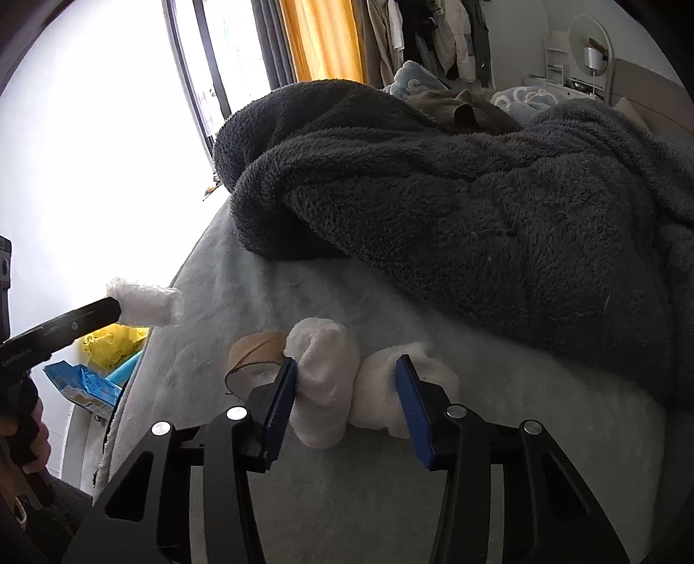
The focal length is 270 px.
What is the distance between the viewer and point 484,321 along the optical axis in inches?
6.78

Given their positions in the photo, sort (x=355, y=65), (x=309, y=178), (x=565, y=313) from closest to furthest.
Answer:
(x=565, y=313) < (x=309, y=178) < (x=355, y=65)

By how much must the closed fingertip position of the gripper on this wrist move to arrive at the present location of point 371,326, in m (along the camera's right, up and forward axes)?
(0.018, 0.010, 0.074)

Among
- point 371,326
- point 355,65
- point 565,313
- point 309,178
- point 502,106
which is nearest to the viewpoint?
point 565,313

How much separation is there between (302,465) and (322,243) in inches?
7.75

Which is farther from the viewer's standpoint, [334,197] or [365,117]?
[365,117]

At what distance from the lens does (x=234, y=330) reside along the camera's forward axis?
20.9 cm

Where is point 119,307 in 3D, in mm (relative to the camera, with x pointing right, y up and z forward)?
(-159, -10, 136)

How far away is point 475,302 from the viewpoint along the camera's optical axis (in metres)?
0.167

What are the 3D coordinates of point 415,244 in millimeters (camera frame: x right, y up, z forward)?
(46, 32, 174)

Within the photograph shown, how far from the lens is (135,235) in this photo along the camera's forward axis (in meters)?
1.065

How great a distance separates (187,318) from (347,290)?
0.521ft

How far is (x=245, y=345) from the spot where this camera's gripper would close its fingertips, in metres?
0.061

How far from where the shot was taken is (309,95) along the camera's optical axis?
230 millimetres

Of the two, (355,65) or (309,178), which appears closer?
(309,178)

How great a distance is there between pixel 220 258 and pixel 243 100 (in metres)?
2.175

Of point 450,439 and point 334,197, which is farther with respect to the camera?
point 334,197

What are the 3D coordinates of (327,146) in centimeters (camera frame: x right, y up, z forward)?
(-1.5, 11.2, 18.3)

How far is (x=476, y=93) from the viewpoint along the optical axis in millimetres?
1346

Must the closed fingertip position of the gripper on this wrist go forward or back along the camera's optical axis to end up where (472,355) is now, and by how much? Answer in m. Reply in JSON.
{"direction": "forward", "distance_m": 0.042}

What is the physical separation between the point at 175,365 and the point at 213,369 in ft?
0.146

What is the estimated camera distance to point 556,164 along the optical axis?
0.156m

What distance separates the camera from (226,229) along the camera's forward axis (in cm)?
34.3

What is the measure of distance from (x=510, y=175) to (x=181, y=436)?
0.266 m

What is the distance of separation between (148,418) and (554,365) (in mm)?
322

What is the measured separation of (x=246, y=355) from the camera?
13.7 centimetres

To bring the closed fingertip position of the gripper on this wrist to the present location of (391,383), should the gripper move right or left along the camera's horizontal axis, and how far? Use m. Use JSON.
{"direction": "right", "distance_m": 0.020}
